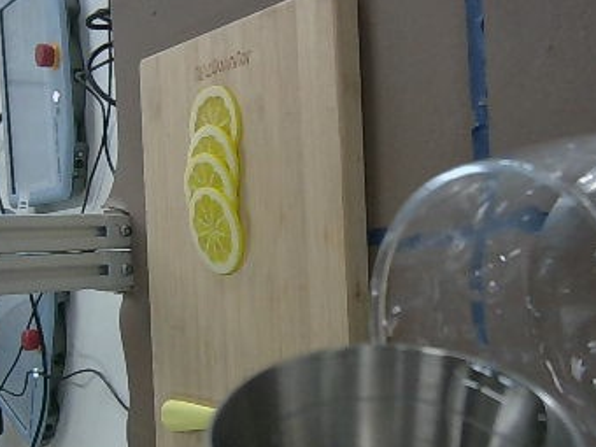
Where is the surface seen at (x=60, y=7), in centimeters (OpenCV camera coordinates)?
(-29.1, -26.4, 101.2)

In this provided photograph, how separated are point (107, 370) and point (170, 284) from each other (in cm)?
42.8

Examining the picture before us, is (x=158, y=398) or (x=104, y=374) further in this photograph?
(x=104, y=374)

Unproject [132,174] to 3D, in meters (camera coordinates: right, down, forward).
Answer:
(-0.137, -0.041, 0.681)

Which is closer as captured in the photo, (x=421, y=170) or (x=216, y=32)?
(x=421, y=170)

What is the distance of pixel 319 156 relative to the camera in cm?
46.8

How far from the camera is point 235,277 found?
54.1 centimetres

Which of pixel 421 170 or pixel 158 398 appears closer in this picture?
pixel 421 170

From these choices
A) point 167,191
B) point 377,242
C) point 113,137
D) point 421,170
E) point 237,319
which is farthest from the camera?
point 113,137

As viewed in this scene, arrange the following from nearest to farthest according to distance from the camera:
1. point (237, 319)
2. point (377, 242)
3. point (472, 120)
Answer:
1. point (472, 120)
2. point (377, 242)
3. point (237, 319)

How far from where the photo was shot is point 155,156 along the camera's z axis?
0.63 m

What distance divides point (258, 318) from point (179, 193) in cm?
12.7

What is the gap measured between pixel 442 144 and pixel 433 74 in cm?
3.7

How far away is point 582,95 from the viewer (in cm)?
35.1

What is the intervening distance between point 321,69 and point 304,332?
0.15m

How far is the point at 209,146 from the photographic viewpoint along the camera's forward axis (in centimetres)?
54.6

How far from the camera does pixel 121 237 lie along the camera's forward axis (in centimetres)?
67.9

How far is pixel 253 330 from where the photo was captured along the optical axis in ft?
1.73

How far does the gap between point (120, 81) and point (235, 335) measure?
28.3 cm

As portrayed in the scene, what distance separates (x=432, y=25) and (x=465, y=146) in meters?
0.07

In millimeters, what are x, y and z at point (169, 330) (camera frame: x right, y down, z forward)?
(-97, 81, 615)

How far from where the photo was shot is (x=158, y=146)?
620mm

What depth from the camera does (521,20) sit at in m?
0.38
